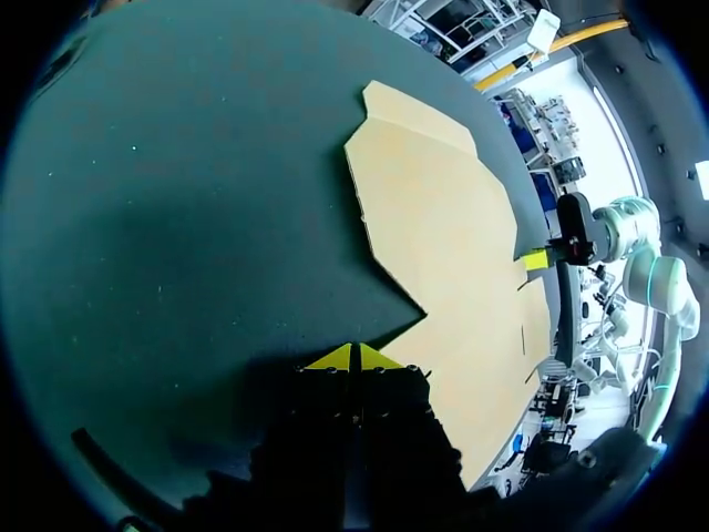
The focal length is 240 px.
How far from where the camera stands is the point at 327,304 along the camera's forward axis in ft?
0.337

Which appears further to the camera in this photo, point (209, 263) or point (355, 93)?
point (355, 93)

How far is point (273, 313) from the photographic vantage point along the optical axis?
8.8cm

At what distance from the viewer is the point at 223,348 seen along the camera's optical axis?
7.4 cm

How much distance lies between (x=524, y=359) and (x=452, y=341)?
0.194m

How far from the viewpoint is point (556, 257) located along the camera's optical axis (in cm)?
23.6

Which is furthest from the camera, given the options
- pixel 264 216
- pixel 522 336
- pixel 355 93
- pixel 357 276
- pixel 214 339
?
pixel 522 336

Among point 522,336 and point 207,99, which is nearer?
point 207,99

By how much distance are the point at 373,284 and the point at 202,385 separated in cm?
9.3

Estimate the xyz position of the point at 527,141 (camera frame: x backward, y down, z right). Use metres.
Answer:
(-2.852, -2.059, 2.972)

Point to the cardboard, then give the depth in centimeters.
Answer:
[443, 233], 15.8 centimeters

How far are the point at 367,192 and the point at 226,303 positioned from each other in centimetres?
8.8

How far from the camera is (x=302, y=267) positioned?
100mm

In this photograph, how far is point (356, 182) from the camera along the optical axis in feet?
0.389

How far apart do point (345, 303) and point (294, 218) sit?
4.5 centimetres

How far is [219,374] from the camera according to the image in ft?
0.232

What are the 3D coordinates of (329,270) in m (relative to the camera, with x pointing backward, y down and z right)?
(-0.107, 0.005, -0.012)

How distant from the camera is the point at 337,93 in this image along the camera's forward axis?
5.32 inches
